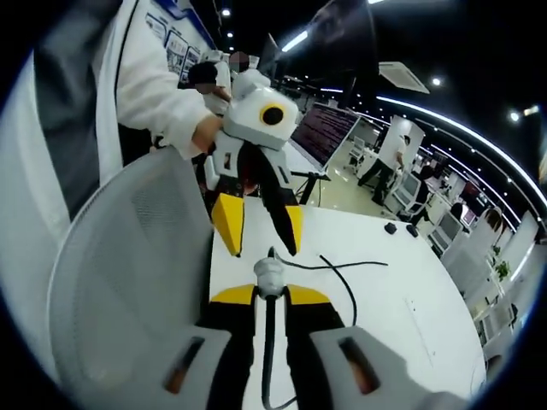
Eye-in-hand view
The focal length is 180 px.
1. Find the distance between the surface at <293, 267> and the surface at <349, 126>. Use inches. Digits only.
18.9
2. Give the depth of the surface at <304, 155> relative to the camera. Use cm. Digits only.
69.5
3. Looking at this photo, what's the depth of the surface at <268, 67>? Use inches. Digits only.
44.6
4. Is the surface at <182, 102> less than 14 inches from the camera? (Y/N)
Y
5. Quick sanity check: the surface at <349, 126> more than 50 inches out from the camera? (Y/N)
N
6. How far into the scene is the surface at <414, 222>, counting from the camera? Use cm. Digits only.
247.8
